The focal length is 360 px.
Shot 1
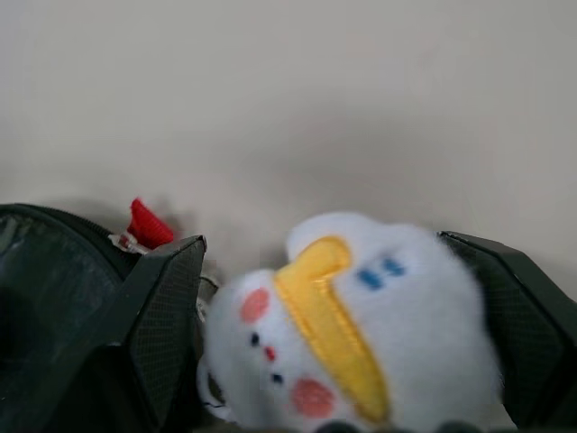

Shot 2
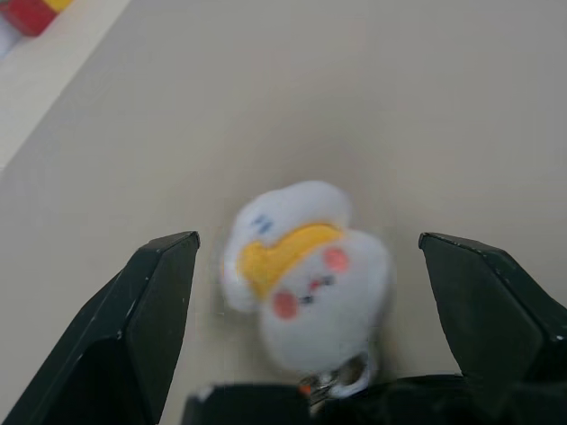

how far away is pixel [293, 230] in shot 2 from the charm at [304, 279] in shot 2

0.019 metres

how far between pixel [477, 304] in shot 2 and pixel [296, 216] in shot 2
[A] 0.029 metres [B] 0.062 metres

B

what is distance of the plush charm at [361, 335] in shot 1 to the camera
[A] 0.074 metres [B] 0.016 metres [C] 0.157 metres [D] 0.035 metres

A

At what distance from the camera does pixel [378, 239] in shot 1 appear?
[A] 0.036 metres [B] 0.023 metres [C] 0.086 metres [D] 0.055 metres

C

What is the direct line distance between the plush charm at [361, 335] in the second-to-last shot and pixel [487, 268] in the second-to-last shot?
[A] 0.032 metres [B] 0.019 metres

A

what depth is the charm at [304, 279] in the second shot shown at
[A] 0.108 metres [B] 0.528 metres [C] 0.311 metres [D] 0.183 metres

A

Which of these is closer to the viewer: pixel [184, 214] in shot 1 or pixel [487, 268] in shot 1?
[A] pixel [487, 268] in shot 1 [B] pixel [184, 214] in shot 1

A

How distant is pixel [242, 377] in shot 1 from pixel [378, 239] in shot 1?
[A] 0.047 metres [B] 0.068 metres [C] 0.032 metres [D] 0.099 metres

A

